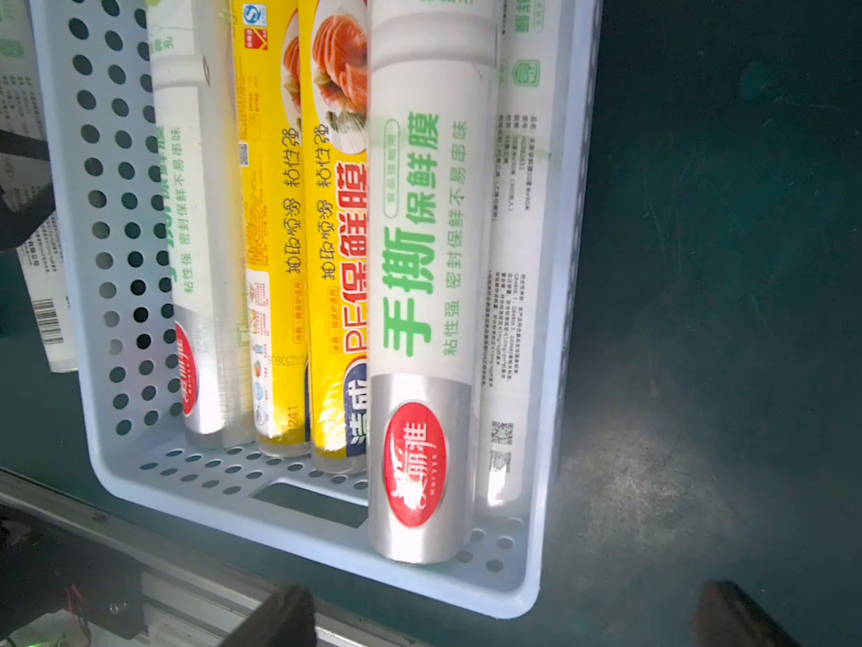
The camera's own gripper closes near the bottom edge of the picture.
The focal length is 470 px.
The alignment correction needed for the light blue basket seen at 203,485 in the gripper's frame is 16.4 centimeters left and 8.9 centimeters down.
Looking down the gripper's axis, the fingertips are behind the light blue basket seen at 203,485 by 13.6 centimeters.
